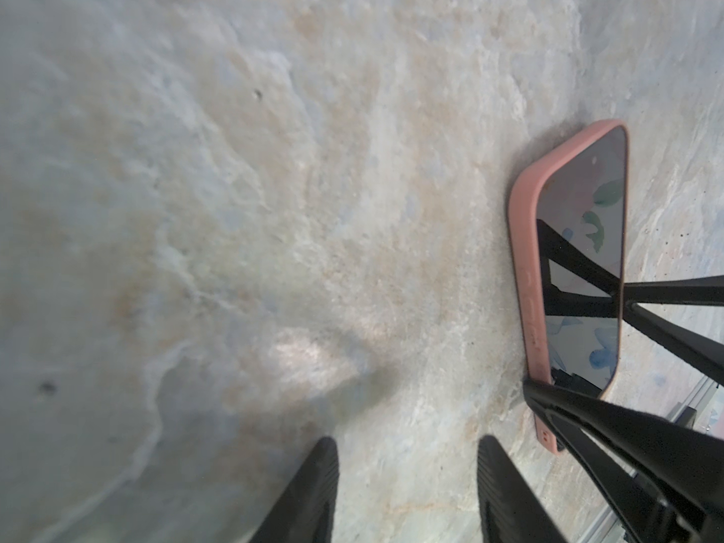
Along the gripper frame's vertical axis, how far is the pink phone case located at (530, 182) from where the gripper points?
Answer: up 58 millimetres
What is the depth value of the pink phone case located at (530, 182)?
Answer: 116 millimetres
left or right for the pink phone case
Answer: right
